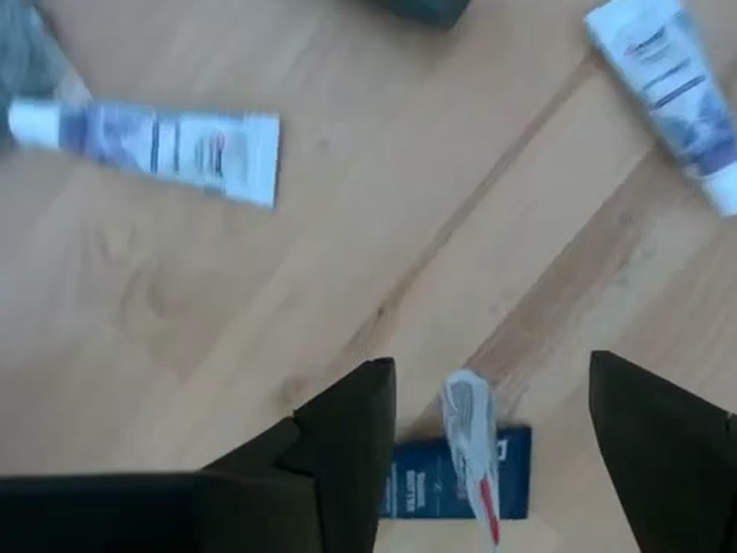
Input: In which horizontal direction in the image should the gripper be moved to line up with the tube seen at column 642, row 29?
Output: Right
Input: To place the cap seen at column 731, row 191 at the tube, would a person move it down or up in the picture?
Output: Up
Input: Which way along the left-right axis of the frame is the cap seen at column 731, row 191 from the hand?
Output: Right
